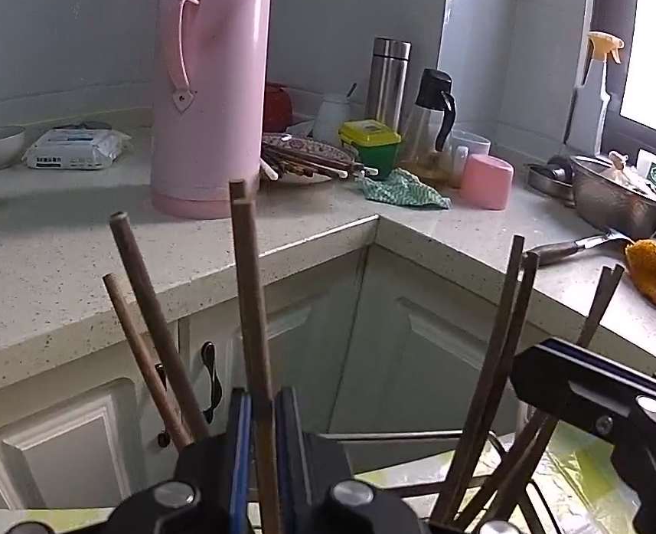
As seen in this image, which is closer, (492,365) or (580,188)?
(492,365)

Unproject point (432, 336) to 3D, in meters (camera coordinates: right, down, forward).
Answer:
(0.146, 0.095, 0.640)

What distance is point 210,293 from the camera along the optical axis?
43.8 centimetres

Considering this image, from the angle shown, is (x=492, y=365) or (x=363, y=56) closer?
(x=492, y=365)

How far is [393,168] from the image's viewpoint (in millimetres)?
724

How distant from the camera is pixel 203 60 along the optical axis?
0.444 meters

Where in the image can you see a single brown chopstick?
(246, 282)

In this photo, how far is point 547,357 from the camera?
0.444ft

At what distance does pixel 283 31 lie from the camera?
3.078ft

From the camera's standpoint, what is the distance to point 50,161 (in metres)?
0.629

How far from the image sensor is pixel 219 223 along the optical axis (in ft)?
1.722

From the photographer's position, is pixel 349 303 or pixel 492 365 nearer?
pixel 492 365

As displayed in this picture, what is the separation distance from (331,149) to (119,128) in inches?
17.29

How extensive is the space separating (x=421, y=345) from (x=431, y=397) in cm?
8.3

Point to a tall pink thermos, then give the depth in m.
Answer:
(212, 90), 0.465 m

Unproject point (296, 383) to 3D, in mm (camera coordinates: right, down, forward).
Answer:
(-45, 174, 694)

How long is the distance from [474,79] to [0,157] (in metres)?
0.880

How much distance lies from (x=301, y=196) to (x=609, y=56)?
808mm

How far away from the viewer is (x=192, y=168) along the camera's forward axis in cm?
50.2
